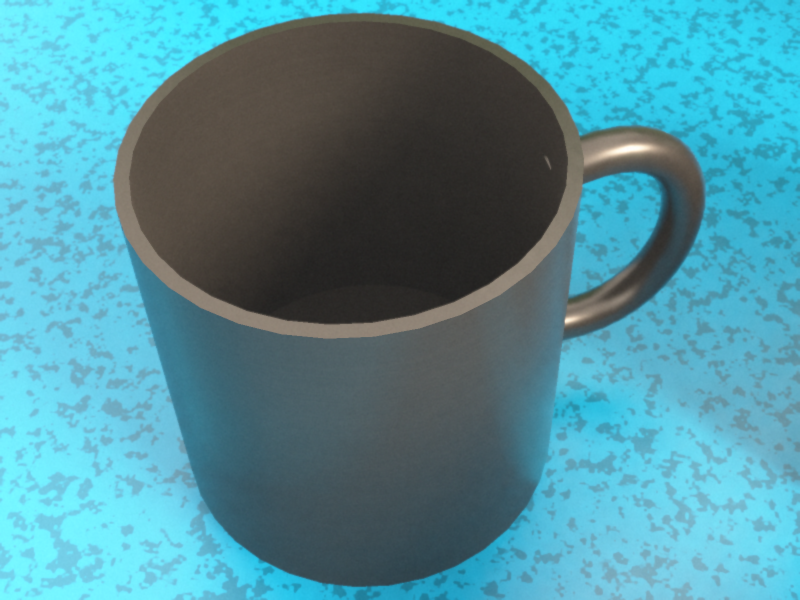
Query: For a two-finger grasp, how wide is the mug at column 372, row 228? A rough figure will do.
Result: about 106 millimetres
